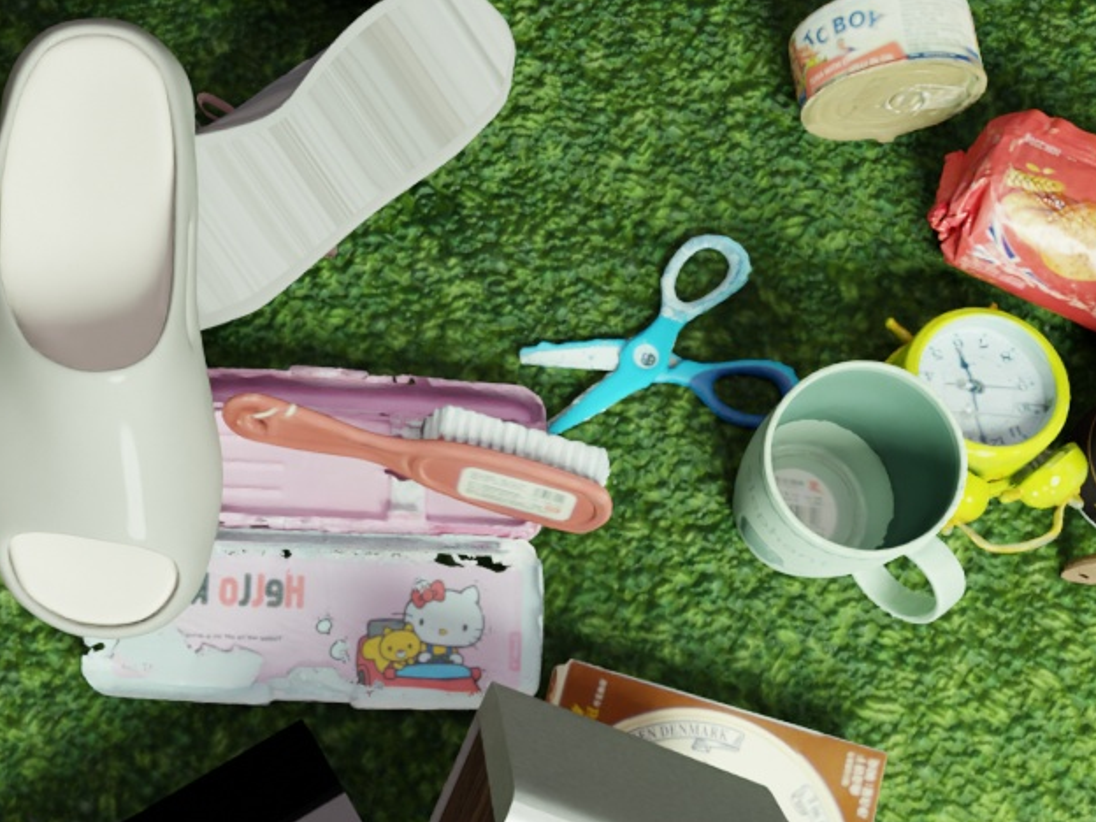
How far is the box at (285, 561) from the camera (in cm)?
72.0
